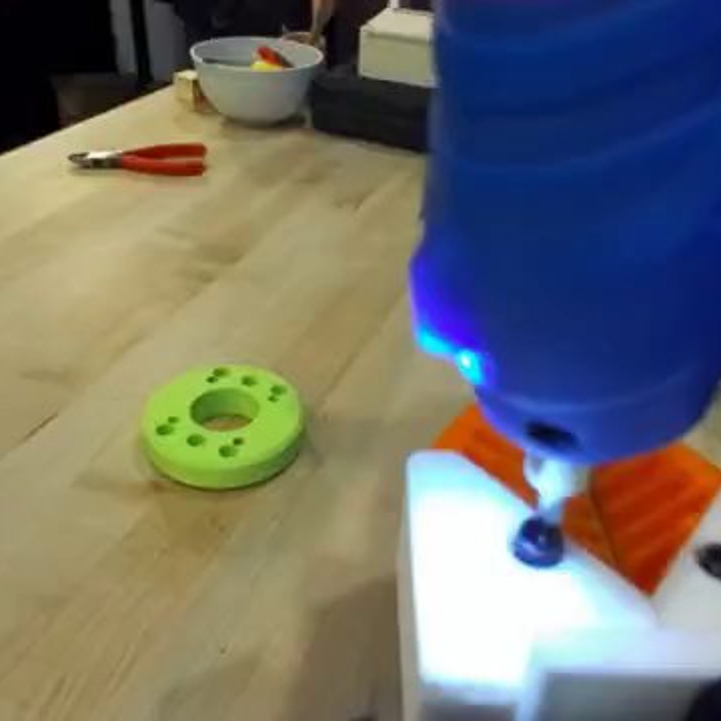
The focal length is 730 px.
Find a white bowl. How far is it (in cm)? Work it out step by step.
Pixel: (257, 75)
Opposite edges: (199, 81), (311, 81)
Span in pixels = 311 - 199 = 112 px
Physical span ~ 12.4 cm
Distance from the camera = focal length * physical span / span in pixels = 730 * 12.4 / 112 = 80.8 cm
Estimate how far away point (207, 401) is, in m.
0.42
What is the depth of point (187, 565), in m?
0.34
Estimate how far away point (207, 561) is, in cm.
34.6
